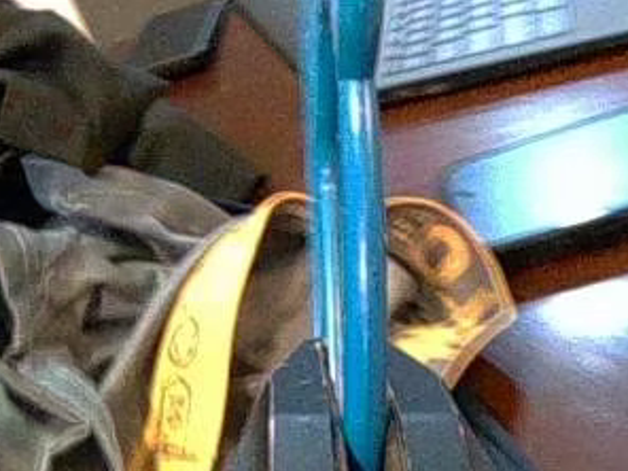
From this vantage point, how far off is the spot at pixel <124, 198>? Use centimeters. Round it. 30 cm
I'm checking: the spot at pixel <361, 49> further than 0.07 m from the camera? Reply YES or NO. YES
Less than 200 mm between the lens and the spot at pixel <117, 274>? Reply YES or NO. NO
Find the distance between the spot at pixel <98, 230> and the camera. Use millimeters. 287 mm
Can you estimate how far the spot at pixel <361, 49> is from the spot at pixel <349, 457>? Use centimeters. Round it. 4 cm
